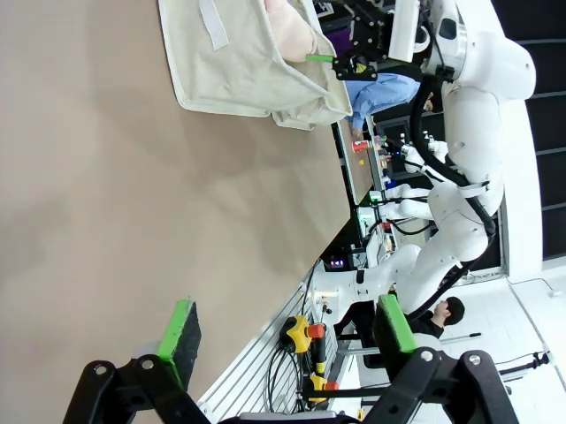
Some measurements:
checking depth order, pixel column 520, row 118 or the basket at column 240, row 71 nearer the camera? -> The basket at column 240, row 71.
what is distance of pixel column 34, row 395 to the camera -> 14.9 cm.
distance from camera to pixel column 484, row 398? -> 7.0 cm.
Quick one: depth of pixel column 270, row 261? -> 52.1 cm.
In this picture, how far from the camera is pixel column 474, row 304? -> 330.9 cm.
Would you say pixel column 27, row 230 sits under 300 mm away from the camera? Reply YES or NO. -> YES.
